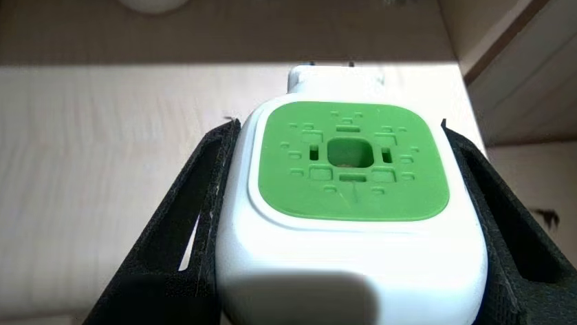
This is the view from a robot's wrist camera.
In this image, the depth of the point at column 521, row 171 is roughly 1.30 meters.
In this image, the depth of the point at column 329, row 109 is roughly 0.09 meters.
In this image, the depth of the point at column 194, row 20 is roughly 0.46 meters.
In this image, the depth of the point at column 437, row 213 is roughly 0.08 meters.
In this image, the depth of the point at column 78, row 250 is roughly 0.36 meters.
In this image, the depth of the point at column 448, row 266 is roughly 0.07 meters.
